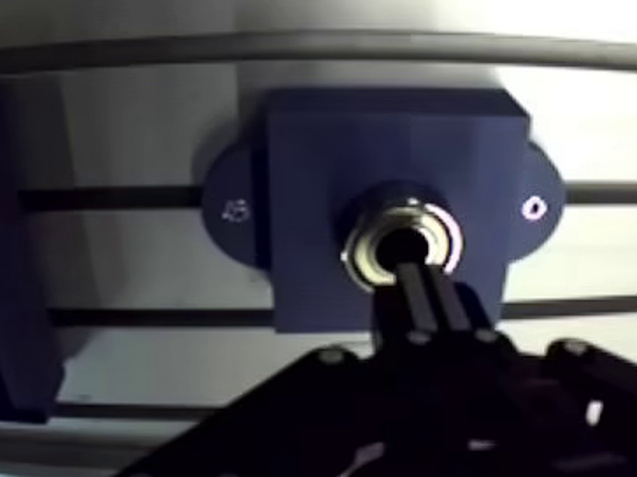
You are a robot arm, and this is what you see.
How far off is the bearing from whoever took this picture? 191 mm.
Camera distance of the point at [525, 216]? 213 mm.
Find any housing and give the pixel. [316, 170]
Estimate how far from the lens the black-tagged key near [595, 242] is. The camera can't see the black-tagged key from here.
